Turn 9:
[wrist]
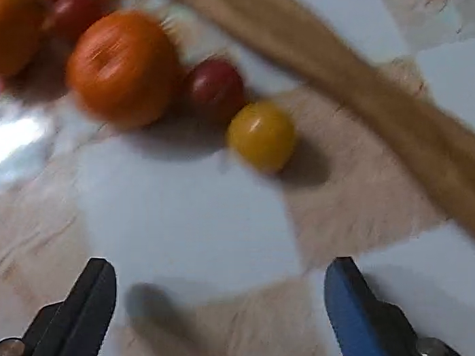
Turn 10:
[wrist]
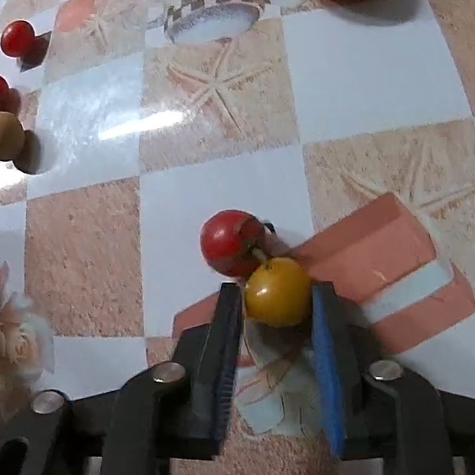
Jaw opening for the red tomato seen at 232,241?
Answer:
Approximately 0.8 inches
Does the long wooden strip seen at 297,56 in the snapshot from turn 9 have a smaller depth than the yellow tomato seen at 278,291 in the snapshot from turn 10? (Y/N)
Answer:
N
